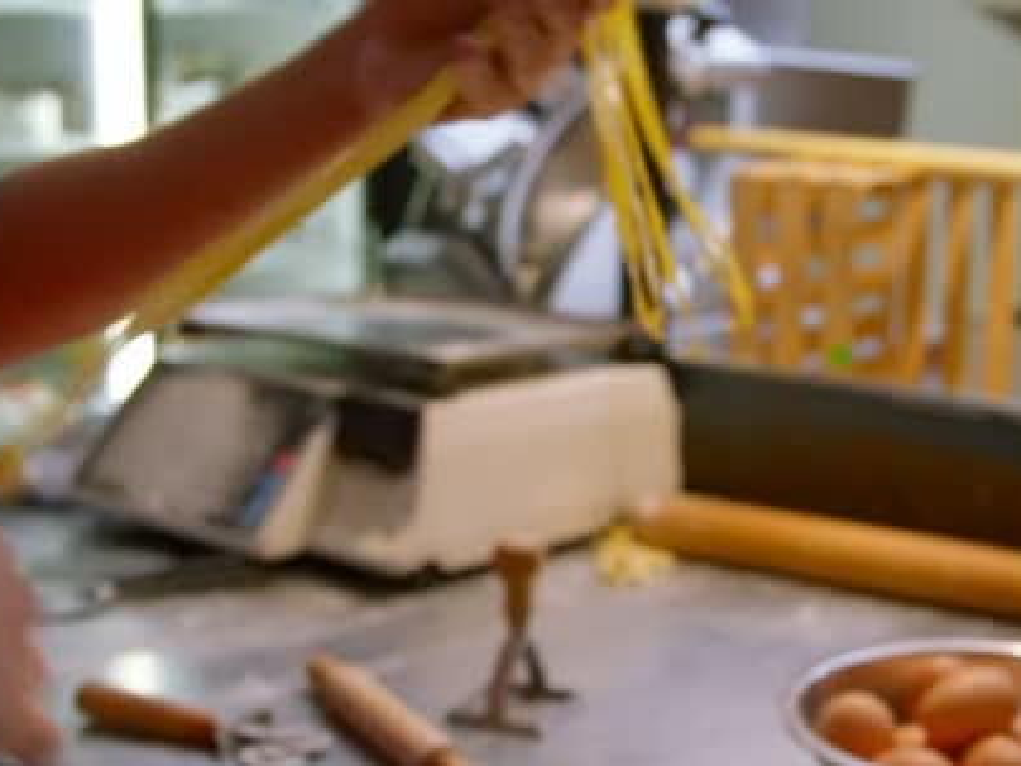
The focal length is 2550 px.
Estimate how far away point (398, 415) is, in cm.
177.5
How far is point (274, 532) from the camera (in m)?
1.78
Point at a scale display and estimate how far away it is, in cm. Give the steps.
Position in the image: (203, 448)
Endpoints: (82, 479), (322, 418)
Span in the image = sqrt((322 - 82)^2 + (479 - 418)^2) = 248 px
Physical span ≈ 17.9 cm
Distance = focal length * physical span / span in the image = 2550 * 17.9 / 248 = 184.1 cm
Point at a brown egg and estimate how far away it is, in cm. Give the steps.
Position in the image: (969, 706)
Endpoints: (921, 724), (1014, 686)
Span in the image = sqrt((1014 - 921)^2 + (724 - 686)^2) = 100 px
Physical span ≈ 5.8 cm
Distance = focal length * physical span / span in the image = 2550 * 5.8 / 100 = 147.9 cm
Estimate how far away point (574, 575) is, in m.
1.84
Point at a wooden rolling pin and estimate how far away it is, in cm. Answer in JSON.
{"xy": [933, 567], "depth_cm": 176.4}
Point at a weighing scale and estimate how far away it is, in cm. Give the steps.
Position in the image: (387, 431)
Endpoints: (94, 446), (676, 420)
Span in the image = sqrt((676 - 94)^2 + (446 - 420)^2) = 583 px
Physical span ≈ 41.9 cm
Distance = focal length * physical span / span in the image = 2550 * 41.9 / 583 = 183.3 cm
